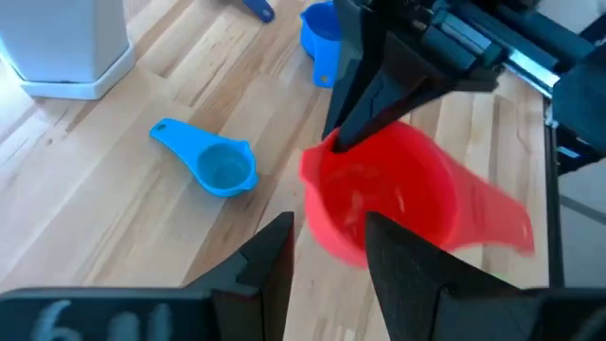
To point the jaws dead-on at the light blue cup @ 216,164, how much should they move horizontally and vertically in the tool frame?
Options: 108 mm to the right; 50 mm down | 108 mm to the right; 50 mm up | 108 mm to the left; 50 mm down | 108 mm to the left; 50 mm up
108 mm to the left; 50 mm down

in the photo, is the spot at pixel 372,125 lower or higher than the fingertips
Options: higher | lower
higher

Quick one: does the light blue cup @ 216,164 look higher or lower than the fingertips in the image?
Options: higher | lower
higher

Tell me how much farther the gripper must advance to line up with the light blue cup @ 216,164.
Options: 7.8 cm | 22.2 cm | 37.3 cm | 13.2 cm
22.2 cm

